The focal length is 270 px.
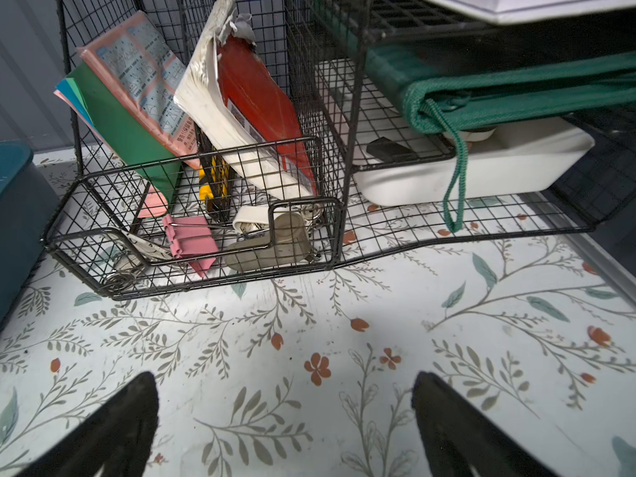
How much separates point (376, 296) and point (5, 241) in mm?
296

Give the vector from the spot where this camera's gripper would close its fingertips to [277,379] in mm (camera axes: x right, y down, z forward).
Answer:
(-17, 35, 76)

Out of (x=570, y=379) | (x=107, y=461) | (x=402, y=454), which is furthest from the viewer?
(x=570, y=379)

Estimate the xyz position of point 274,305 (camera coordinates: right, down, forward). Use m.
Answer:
(-0.034, 0.047, 0.202)

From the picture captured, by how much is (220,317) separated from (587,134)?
331mm

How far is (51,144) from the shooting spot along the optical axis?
1.210ft

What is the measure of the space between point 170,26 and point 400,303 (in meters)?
0.393

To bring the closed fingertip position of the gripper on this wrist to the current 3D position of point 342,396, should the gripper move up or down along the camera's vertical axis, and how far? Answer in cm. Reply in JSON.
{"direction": "down", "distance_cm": 4.0}

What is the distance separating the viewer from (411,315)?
0.200 metres

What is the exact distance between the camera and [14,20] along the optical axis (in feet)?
0.878

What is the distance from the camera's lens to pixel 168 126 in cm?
25.8

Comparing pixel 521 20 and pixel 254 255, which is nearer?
pixel 521 20

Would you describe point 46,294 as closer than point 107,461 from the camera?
No

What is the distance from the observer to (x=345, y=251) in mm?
234

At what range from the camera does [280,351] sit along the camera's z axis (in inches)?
7.16

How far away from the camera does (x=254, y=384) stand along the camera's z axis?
168 mm

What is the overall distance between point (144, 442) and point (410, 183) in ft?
0.725

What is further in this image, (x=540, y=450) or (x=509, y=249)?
(x=509, y=249)

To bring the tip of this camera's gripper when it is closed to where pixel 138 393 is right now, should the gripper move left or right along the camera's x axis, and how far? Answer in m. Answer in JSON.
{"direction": "left", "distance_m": 0.046}

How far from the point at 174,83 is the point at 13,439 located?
0.322m

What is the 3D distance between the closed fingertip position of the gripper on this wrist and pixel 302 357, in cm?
8.8

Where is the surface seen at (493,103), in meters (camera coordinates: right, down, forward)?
(0.109, -0.079, 0.180)

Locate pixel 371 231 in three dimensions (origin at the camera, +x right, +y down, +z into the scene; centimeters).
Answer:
(4.6, -0.6, 24.8)

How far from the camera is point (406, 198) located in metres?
0.243

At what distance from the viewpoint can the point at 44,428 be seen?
0.148m

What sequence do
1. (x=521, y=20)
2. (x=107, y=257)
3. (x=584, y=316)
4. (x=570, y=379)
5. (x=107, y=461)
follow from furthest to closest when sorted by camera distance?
1. (x=107, y=257)
2. (x=584, y=316)
3. (x=570, y=379)
4. (x=521, y=20)
5. (x=107, y=461)

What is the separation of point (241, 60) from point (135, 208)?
7.04 inches
